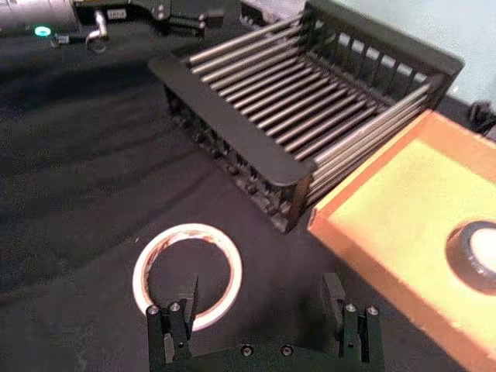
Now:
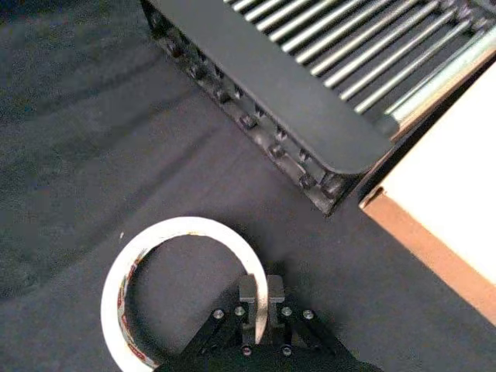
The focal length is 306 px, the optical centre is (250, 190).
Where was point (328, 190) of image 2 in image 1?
[282, 211]
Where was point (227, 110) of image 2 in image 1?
[218, 163]
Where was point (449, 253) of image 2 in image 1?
[360, 252]
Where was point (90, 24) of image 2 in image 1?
[128, 105]
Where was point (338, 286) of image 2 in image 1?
[289, 281]
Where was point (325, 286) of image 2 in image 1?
[280, 281]
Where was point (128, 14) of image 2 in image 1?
[155, 100]
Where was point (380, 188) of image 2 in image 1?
[316, 209]
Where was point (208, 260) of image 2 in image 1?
[197, 261]
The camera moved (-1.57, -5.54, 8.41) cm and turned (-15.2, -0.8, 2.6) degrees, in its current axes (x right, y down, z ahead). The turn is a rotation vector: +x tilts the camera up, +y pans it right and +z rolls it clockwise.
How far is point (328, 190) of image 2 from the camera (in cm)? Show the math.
Same point in image 1: (282, 211)
Lens distortion: small
Corrected for the turn = (282, 211) rotated by (15.2, 0.8, -2.6) degrees = (286, 127)
Disparity in y = 127 - 190 = -63 px
Pixels from centre = 127 - 190 = -63 px
Depth = (focal length * move down - pixels from centre * move ahead) / disparity = (306 * (-5.54) - (-63) * 8.41) / (-63) = (-1695.24 - (-529.83)) / (-63) = -1165.41 / (-63) = 18.5 cm
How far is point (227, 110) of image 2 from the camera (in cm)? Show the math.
Same point in image 1: (218, 163)
Lens distortion: small
Corrected for the turn = (218, 163) rotated by (15.2, 0.8, -2.6) degrees = (217, 79)
Disparity in y = 79 - 110 = -31 px
Pixels from centre = 79 - 190 = -111 px
Depth = (focal length * move down - pixels from centre * move ahead) / disparity = (306 * (-5.54) - (-111) * 8.41) / (-31) = (-1695.24 - (-933.51)) / (-31) = -761.73 / (-31) = 24.6 cm
